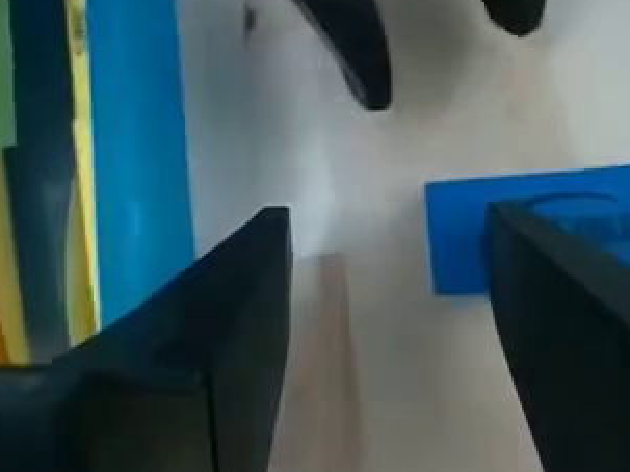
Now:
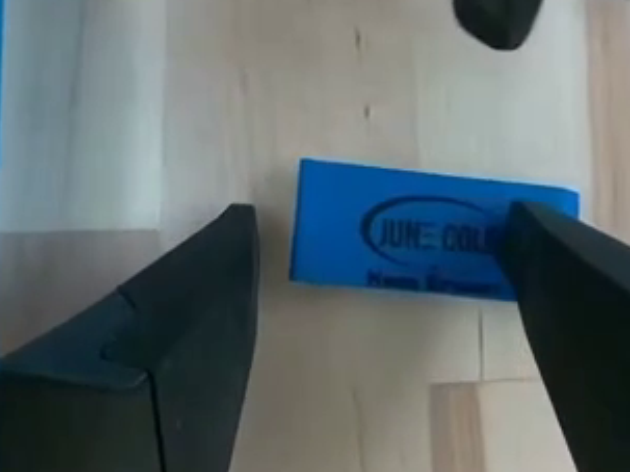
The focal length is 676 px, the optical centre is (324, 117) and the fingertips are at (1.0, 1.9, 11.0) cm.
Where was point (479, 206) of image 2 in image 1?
[610, 195]
